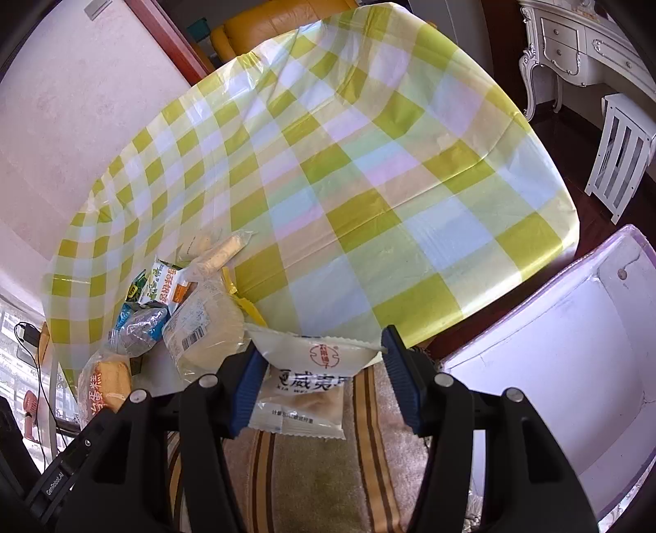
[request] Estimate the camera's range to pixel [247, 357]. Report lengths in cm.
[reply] about 9.1 cm
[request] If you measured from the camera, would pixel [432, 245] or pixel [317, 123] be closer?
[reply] pixel [432, 245]
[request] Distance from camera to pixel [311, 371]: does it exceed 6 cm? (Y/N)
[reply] Y
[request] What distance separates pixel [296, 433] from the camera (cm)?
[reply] about 10.4 cm
